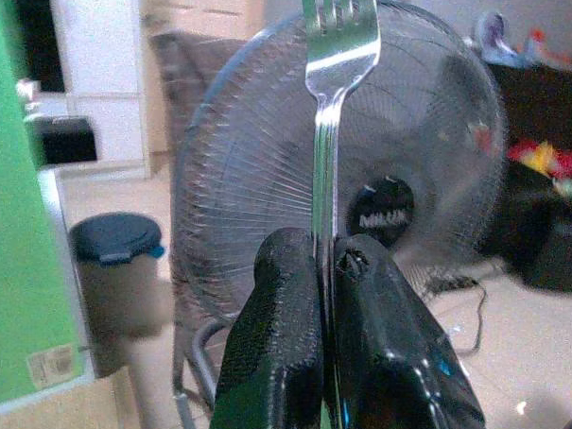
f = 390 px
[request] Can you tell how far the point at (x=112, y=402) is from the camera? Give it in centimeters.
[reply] around 24.5 centimeters
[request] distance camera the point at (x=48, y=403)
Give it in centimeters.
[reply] around 24.1 centimeters
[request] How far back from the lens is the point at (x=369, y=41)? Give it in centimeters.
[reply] around 11.6 centimeters
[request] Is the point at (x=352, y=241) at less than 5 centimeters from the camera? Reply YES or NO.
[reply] NO
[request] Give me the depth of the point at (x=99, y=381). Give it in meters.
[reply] around 0.254 meters
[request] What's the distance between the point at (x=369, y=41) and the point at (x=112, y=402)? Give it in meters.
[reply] around 0.254 meters
